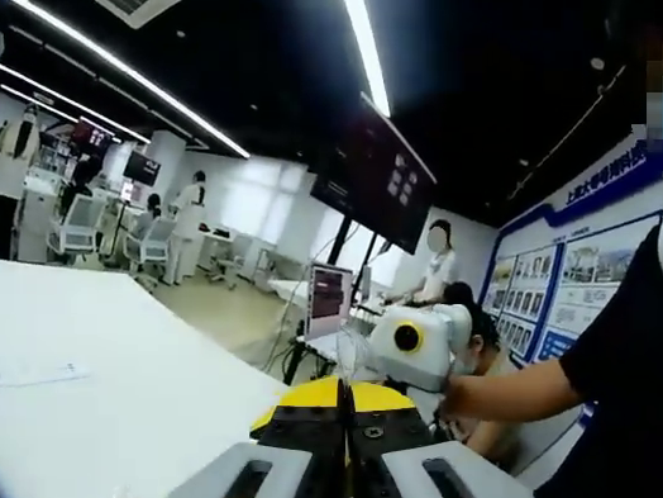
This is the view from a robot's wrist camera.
1. I'm wondering how far point [180, 80] is from point [333, 350]. Answer in meters. Round it.
4.2 meters
2. Q: distance between point [395, 356] and point [430, 104] in meters? Round it.
2.7 meters
3. What's the spatial distance between point [494, 250] and point [139, 186] in meters? Round it.
5.6 meters
4. Find the distance between point [180, 80] and the camera. Answer in meters. Round it.
2.9 meters
5. How far is point [395, 356] from where the picture was taken in meters? Round it.
0.2 meters
6. Give me the range from the camera to point [430, 104]. Answer in meters. Round it.
2.2 meters
